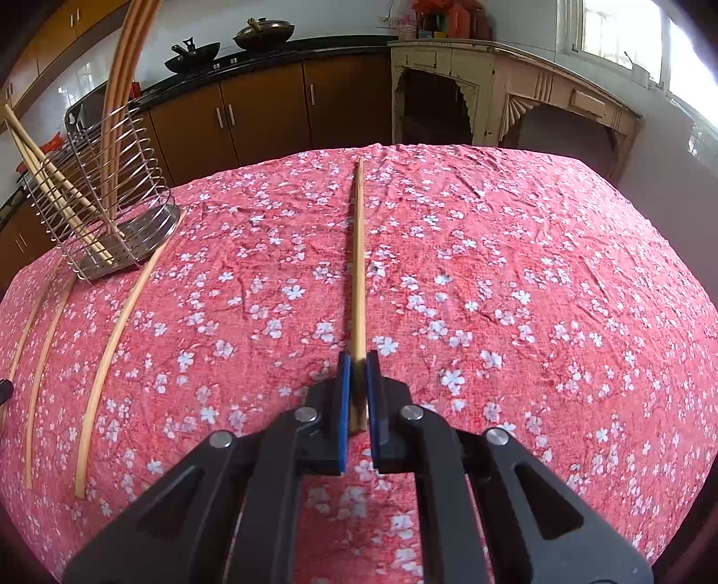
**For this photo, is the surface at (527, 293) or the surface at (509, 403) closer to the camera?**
The surface at (509, 403).

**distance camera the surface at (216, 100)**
0.877 m.

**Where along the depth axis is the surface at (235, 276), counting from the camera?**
0.172 m.

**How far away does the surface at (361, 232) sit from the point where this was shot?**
0.189 m.

